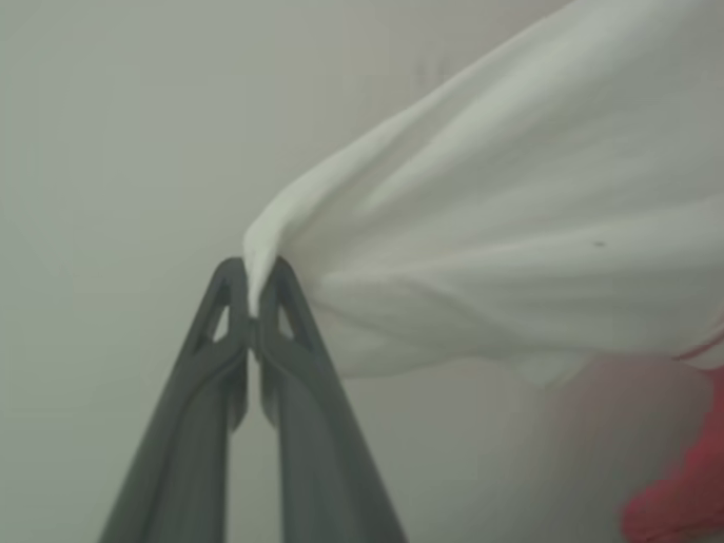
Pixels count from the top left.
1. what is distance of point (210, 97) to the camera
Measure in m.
about 0.260 metres
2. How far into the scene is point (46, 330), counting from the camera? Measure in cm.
about 30.1 centimetres
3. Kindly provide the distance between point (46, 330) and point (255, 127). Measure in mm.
about 188 millimetres
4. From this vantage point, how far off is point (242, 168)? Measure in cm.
about 27.8 centimetres
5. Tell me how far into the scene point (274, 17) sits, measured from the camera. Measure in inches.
about 9.8 inches
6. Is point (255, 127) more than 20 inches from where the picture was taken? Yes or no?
no
